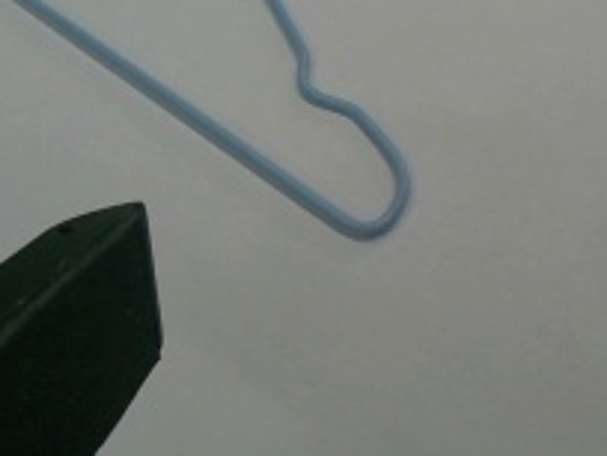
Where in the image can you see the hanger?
(272,34)

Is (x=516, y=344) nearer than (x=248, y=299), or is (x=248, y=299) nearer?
(x=516, y=344)

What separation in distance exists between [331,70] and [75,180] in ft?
0.34

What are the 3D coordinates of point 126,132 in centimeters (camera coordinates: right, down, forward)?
(-6.6, -3.7, 25.9)

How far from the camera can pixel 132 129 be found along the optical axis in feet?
0.85

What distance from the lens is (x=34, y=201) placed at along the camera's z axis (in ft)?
0.82

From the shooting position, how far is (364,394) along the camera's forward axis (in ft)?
0.61

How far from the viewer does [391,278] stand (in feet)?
0.67

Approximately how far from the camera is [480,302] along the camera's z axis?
0.635 feet

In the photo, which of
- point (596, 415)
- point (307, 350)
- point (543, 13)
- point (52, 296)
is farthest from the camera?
point (543, 13)

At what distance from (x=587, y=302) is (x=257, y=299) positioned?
102mm

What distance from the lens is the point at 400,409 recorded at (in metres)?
0.18

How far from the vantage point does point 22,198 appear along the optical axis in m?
0.25

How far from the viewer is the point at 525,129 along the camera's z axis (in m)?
0.22

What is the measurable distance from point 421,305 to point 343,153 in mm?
66

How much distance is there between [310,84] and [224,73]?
38 mm

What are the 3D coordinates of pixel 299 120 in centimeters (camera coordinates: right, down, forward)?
(-0.1, -4.1, 24.6)

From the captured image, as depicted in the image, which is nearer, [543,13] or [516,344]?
[516,344]
